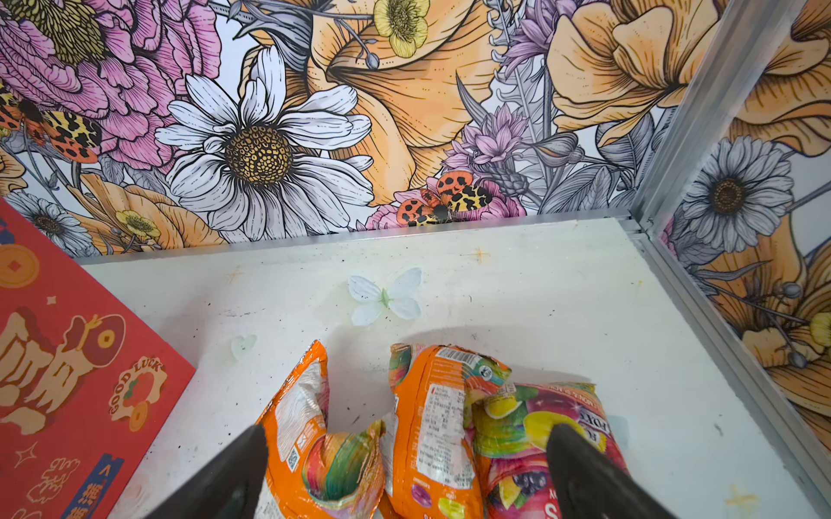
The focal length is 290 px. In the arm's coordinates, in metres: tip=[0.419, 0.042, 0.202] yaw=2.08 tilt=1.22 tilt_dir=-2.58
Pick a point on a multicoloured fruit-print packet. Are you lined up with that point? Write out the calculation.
Multicoloured fruit-print packet: at (540, 423)
Spot straight below the gripper: (433, 504)
Error right in the image ≈ 0.085 m
Error up in the image ≈ 0.046 m
Image right, in the arm's axes = (cos(yaw), sin(yaw)) = (cos(2.08), sin(2.08)) = (-0.487, 0.873)
Image up, in the arm's axes = (-sin(yaw), cos(yaw)) = (-0.873, -0.487)
Move = error right × image right + error up × image up = 0.085 × (-0.487, 0.873) + 0.046 × (-0.873, -0.487) = (-0.082, 0.052) m
Goal = tip + move = (0.419, 0.042) + (-0.082, 0.052) = (0.337, 0.094) m
Distance to move = √((-0.082)² + 0.052²) = 0.097 m
Lined up (within 0.02 m)? 0.097 ≥ 0.02, so no
